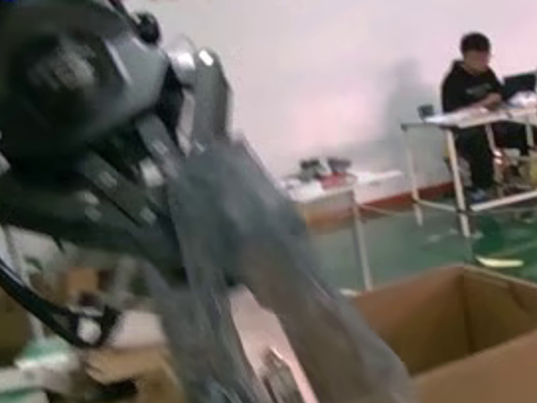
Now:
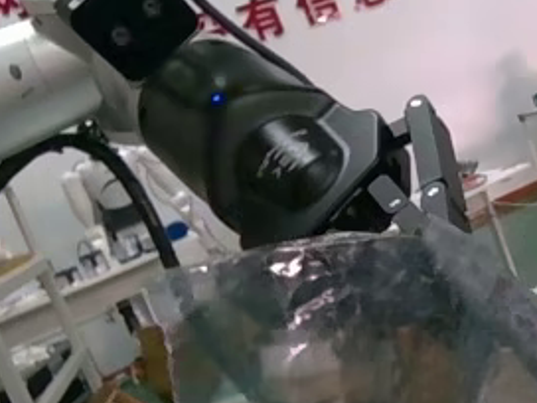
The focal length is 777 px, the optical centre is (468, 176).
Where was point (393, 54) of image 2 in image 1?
[287, 39]
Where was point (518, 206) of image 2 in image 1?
[384, 213]
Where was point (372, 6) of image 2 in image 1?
out of view
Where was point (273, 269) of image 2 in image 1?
moved
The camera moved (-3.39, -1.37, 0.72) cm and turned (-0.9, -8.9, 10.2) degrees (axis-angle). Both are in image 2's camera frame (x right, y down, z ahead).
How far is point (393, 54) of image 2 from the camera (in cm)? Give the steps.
In image 1: (287, 39)
Lens distortion: small
Without the rotation = (287, 39) rotated by (0.9, 8.9, -10.2) degrees = (388, 53)
Parallax in x = 388 - 393 = -5 px, too small to triangulate
Depth ≈ 515.2 cm
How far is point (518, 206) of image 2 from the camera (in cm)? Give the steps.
In image 1: (384, 213)
Lens distortion: small
Without the rotation = (384, 213) rotated by (0.9, 8.9, -10.2) degrees = (511, 204)
Parallax in x = 511 - 518 = -7 px, too small to triangulate
Depth ≈ 557.3 cm
